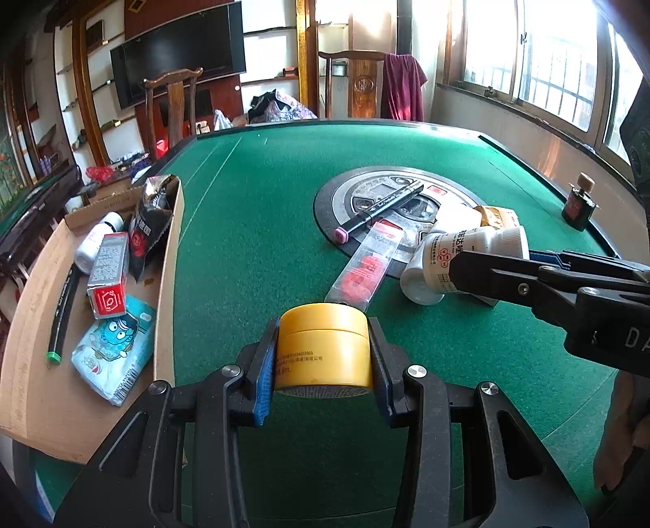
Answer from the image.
* **camera-to-spot at column 217, row 98 distance:** 1677 mm.
* **depth at the spot at column 217, row 274:** 205 mm.
* **the spot at column 406, row 124 vs the spot at column 308, row 348 nearer camera:** The spot at column 308, row 348.
* **the spot at column 465, row 84 camera distance:** 1313 mm.
* **nearer item, the spot at column 530, row 227 vs the spot at column 312, row 392:** The spot at column 312, row 392.
* **spatial distance the spot at column 217, row 274 to the spot at column 530, row 227:** 383 mm.
